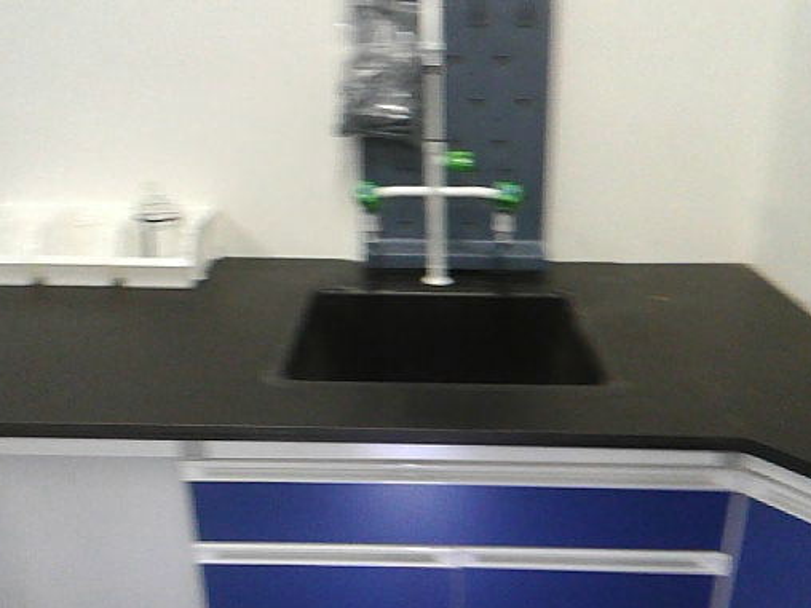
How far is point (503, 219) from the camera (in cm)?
167.6
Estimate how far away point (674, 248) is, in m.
1.719
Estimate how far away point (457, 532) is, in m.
1.173
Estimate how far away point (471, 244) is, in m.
1.659
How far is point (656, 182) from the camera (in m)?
1.660
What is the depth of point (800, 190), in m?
1.400
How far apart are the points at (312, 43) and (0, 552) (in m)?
1.220
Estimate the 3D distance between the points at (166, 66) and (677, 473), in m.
1.251
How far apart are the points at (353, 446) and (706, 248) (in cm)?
102.4
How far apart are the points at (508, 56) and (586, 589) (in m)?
1.012
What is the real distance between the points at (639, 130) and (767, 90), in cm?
24.4
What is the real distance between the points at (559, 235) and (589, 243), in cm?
6.8
